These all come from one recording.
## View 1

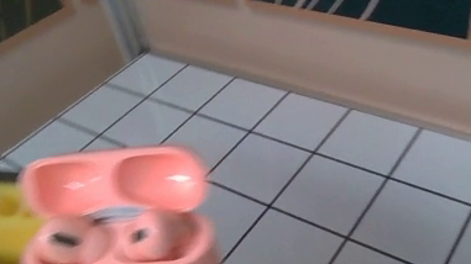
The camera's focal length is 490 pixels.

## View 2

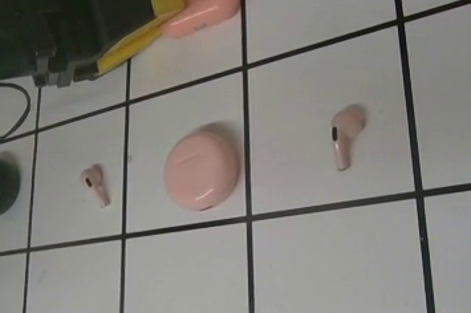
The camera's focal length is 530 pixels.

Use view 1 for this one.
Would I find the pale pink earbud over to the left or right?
left
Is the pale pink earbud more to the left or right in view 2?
right
